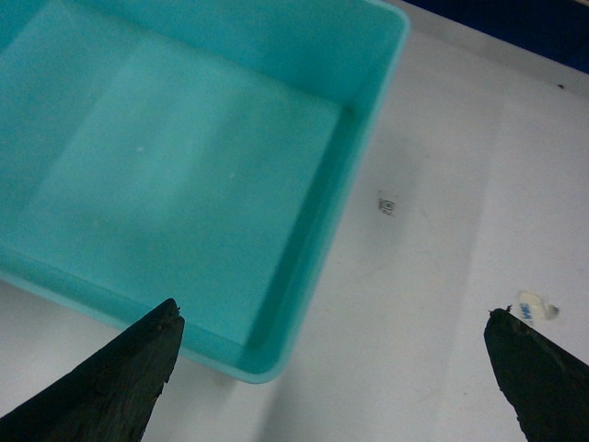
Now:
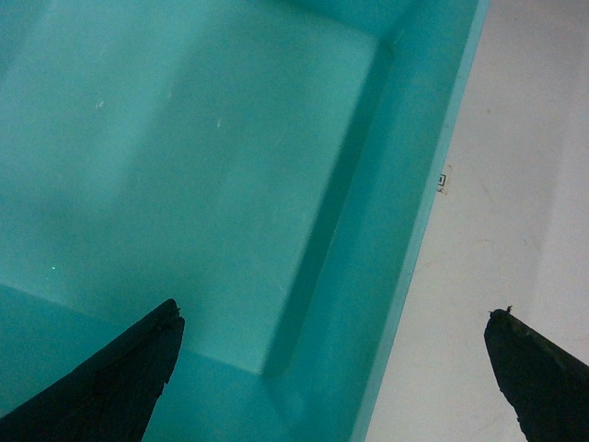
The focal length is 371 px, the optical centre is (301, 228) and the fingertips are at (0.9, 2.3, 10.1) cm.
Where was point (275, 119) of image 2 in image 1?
[270, 163]
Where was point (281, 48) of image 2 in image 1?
[279, 115]
